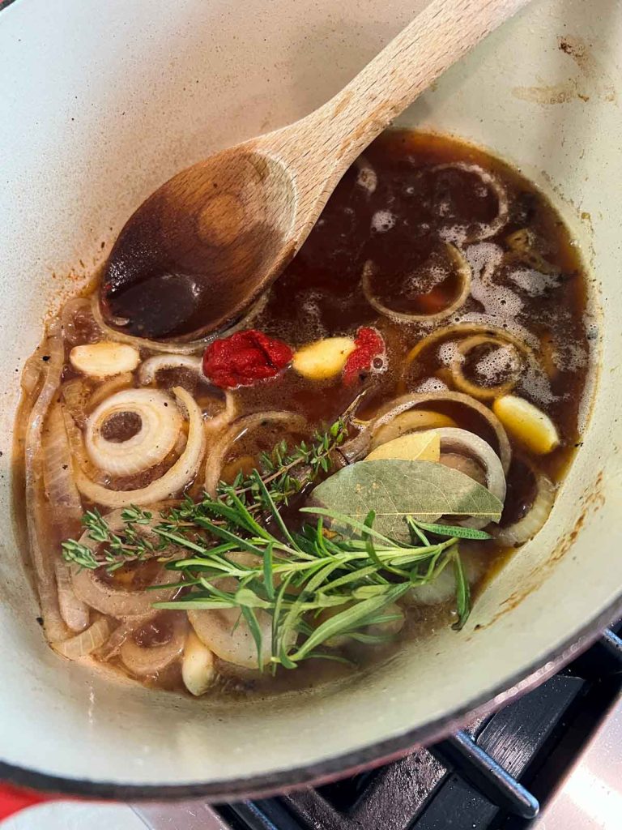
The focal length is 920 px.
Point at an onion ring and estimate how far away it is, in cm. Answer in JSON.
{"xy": [442, 396], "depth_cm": 31.8}
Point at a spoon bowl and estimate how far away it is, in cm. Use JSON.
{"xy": [201, 247], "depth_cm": 33.7}
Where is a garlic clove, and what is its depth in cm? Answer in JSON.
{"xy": [104, 358], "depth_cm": 32.5}
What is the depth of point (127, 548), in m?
0.280
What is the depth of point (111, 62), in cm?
32.5
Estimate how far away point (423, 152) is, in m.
0.368
